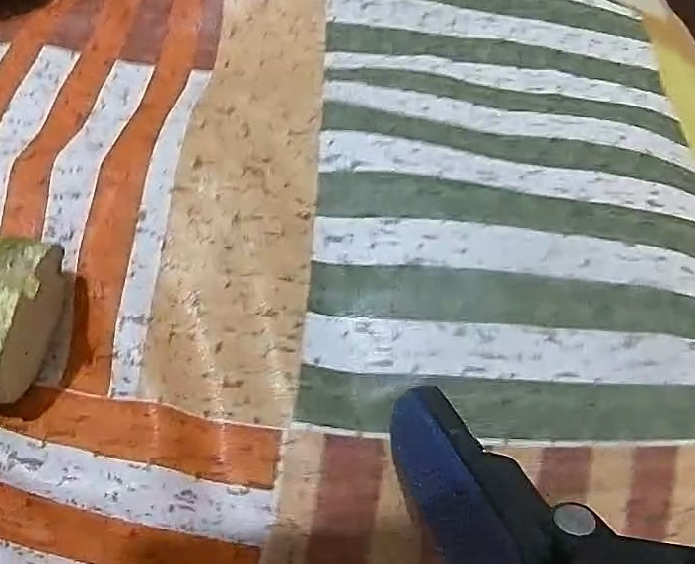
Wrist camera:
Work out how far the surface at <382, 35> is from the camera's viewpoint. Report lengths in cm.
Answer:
18.7 centimeters
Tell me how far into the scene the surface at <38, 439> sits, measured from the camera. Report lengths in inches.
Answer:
4.2 inches
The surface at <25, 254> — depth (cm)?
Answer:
10.2 centimeters
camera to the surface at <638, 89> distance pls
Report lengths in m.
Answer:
0.191 meters
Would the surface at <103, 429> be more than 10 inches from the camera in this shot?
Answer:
no
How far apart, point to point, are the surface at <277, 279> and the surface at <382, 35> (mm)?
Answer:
100 millimeters
